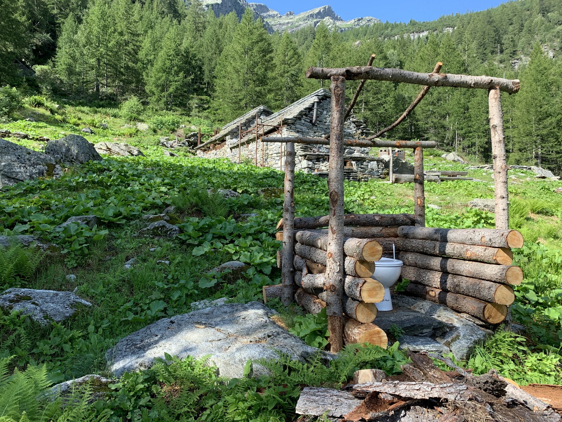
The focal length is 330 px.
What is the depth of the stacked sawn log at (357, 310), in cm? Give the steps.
Endpoints: (342, 304), (376, 314)
Actual span ≈ 35.5 cm
Span in pixels = √((376 - 342)² + (314 - 304)²) = 35 px
Depth = focal length × actual span / span in pixels = 330 × 35.5 / 35 = 334.7 cm
